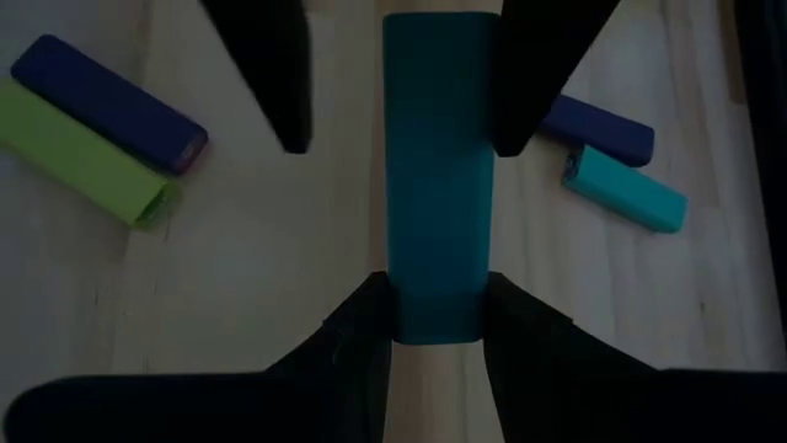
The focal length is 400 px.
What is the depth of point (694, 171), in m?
0.262
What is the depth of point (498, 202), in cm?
22.3
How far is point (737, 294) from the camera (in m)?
0.254
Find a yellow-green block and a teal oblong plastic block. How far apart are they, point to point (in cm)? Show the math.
Yellow-green block: pixel (42, 134), depth: about 16.4 cm
Teal oblong plastic block: pixel (597, 177), depth: about 22.5 cm
Offset across the image: about 26.1 cm
Depth offset = 22.5 - 16.4 = 6.1 cm
Straight-line distance = sqrt(offset across the image^2 + depth offset^2) = sqrt(26.1^2 + 6.1^2) = 26.8 cm
